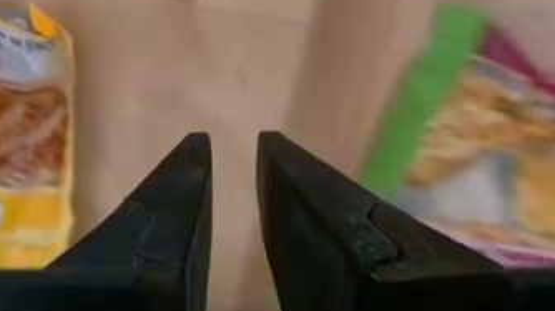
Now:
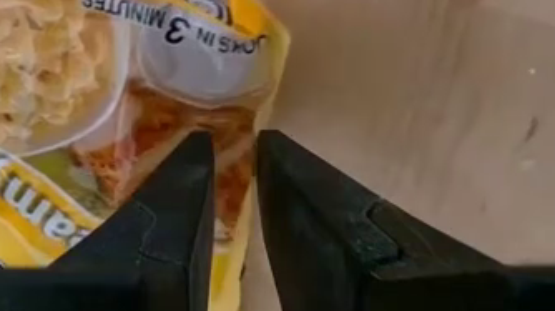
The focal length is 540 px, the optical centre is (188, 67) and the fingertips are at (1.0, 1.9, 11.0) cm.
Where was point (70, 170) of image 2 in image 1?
out of view
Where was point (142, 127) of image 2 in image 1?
out of view
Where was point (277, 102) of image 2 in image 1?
[76, 81]
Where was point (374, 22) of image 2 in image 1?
[133, 20]
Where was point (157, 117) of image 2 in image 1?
out of view
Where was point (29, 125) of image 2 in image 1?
out of view
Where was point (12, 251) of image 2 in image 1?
out of view
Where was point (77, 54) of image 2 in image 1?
out of view
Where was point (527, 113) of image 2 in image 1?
[237, 65]
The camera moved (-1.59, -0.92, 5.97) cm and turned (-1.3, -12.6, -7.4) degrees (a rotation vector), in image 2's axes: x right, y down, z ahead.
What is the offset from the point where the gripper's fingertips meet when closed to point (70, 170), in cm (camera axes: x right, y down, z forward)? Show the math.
Same point in image 1: out of view, so can't triangulate
Estimated depth ≈ 11.2 cm
Right of the camera = (x − centre x) × depth / focal length = (70 − 188) × 11.2 / 540 = -2.4 cm
Down from the camera = (y − centre y) × depth / focal length = (170 − 67) × 11.2 / 540 = 2.1 cm
Offset = (right, down, depth) − fingertips = (-2.4, 2.1, 11.2) − (1.0, 1.9, 11.0) = (-3.4, 0.2, 0.2) cm
Between the fingers? maybe
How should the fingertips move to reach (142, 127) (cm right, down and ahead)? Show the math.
Same point in image 1: out of view, so can't triangulate
Estimated depth ≈ 10.7 cm
Right of the camera = (x − centre x) × depth / focal length = (142 − 188) × 10.7 / 540 = -0.9 cm
Down from the camera = (y − centre y) × depth / focal length = (127 − 67) × 10.7 / 540 = 1.2 cm
Offset = (right, down, depth) − fingertips = (-0.9, 1.2, 10.7) − (1.0, 1.9, 11.0) = (-1.9, -0.7, -0.3) cm
Between the fingers? yes
